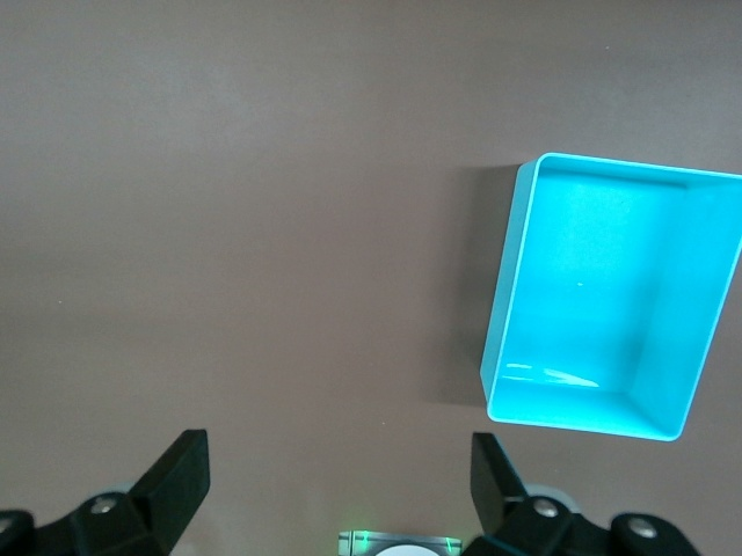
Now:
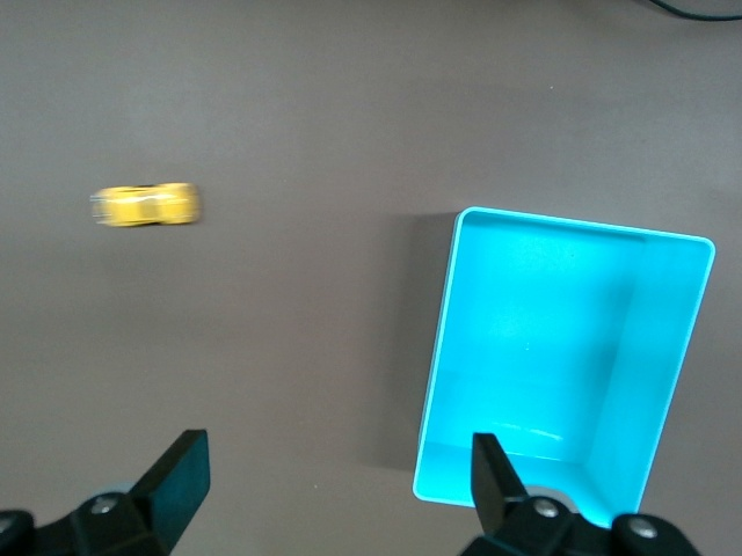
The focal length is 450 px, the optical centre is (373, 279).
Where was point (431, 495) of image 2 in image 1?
[506, 417]
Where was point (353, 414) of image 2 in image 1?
[419, 354]
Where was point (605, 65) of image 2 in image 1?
[657, 26]
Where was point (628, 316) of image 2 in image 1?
[671, 257]
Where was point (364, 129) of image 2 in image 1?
[436, 88]
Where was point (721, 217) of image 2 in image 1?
out of view
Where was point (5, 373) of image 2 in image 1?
[90, 326]
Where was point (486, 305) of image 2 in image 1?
[543, 250]
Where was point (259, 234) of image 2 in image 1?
[336, 188]
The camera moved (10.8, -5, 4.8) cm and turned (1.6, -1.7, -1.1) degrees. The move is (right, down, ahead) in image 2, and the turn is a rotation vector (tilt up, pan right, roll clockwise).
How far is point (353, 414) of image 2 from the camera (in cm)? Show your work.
In image 1: (419, 354)
Lens distortion: small
With the camera's turn undone = (419, 354) rotated by (-1.6, 1.7, 1.1) degrees = (431, 368)
Disparity in x = 431 − 353 = 78 px
Pixels from centre = 431 − 373 = 58 px
Depth = (focal length × move right − pixels from centre × move ahead) / disparity = (450 × 10.8 − 58 × 4.8) / 78 = (4860 − 278.4) / 78 = 4581.6 / 78 = 58.7 cm
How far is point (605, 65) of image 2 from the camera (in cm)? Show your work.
In image 1: (657, 26)
Lens distortion: small
With the camera's turn undone = (657, 26) rotated by (-1.6, 1.7, 1.1) degrees = (676, 43)
Disparity in x = 676 − 605 = 71 px
Pixels from centre = 676 − 373 = 303 px
Depth = (focal length × move right − pixels from centre × move ahead) / disparity = (450 × 10.8 − 303 × 4.8) / 71 = (4860 − 1454.4) / 71 = 3405.6 / 71 = 48.0 cm
